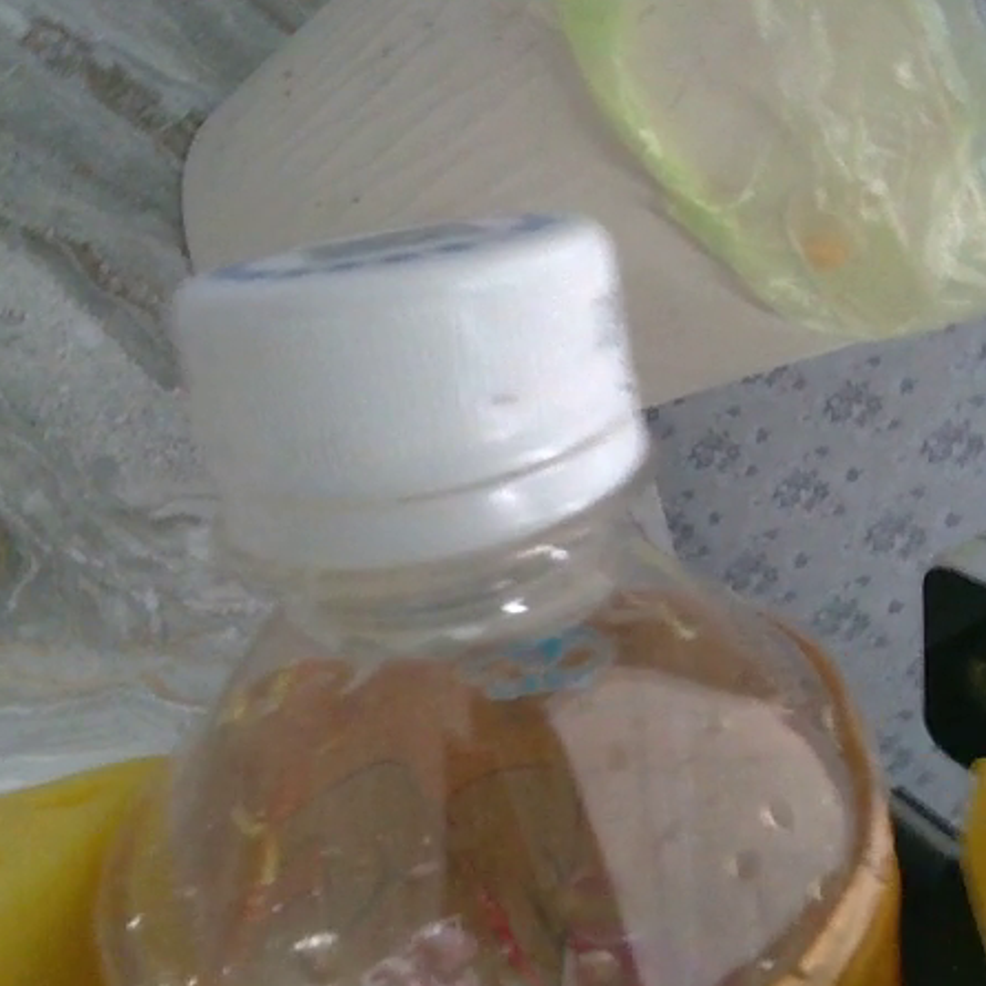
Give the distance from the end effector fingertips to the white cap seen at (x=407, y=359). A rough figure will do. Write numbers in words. Five centimetres.
